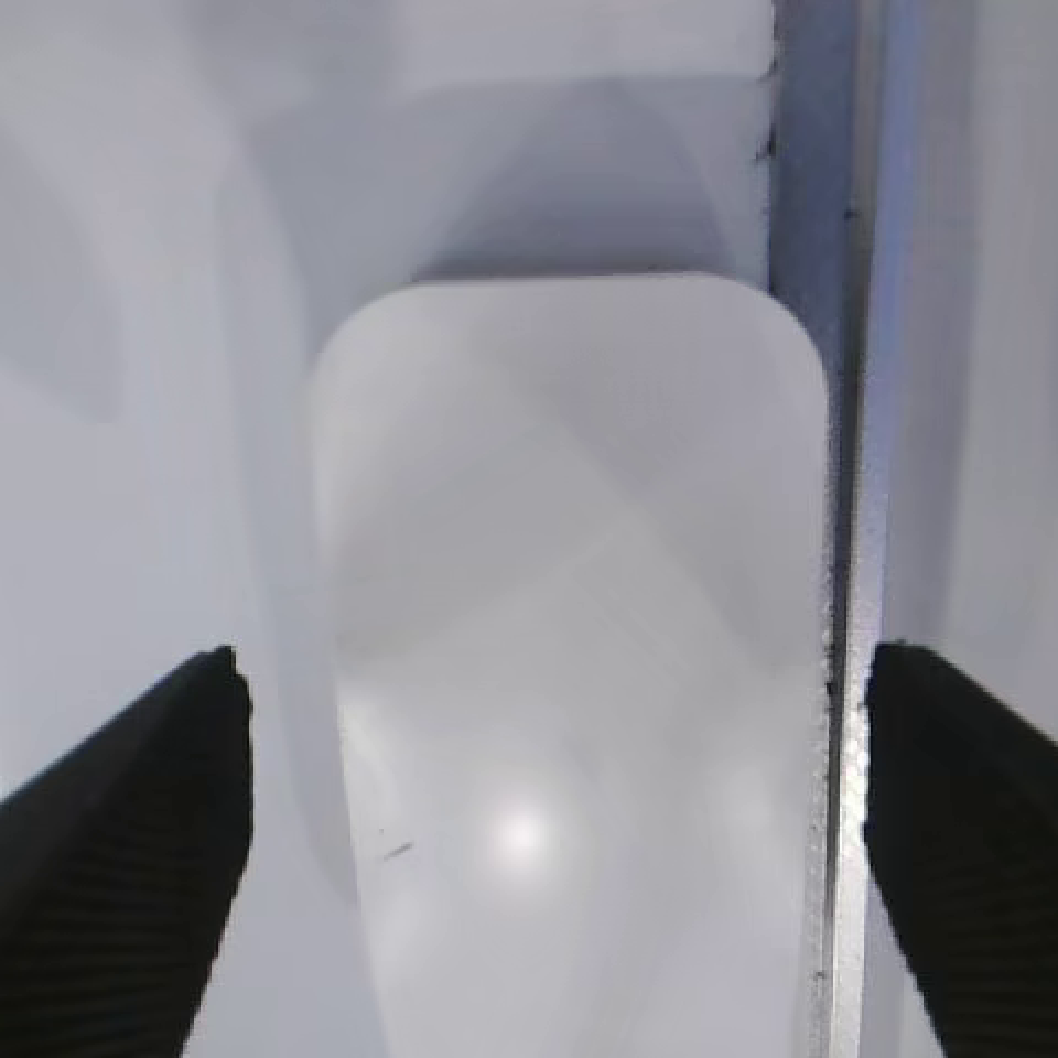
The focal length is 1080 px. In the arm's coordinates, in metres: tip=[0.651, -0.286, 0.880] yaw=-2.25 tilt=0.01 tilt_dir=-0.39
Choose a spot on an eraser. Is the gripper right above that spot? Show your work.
Eraser: pixel (563, 439)
Going straight down, the gripper lands at: (551, 599)
Gap right in the picture ≈ 0.001 m
Gap up in the picture ≈ 0.024 m
Picture right, in the arm's axes = (cos(yaw), sin(yaw)) = (cos(-2.25), sin(-2.25)) = (-0.628, -0.778)
Picture up, in the arm's axes = (-sin(yaw), cos(yaw)) = (0.778, -0.628)
Move = gap right * picture right + gap up * picture up = 0.001 * (-0.628, -0.778) + 0.024 * (0.778, -0.628) = (0.018, -0.016) m
Target = tip + move = (0.651, -0.286) + (0.018, -0.016) = (0.669, -0.302) m
Length of the move = sqrt(0.018^2 + (-0.016)^2) = 0.024 m
Lined up (within 0.02 m)? 0.024 >= 0.02, so no
